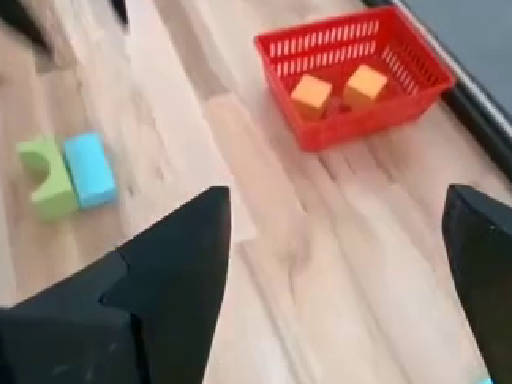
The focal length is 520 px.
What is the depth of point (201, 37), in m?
0.545
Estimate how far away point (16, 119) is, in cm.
45.5
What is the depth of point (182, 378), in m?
0.077
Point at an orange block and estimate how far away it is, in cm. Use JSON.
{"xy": [367, 84], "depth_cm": 47.7}
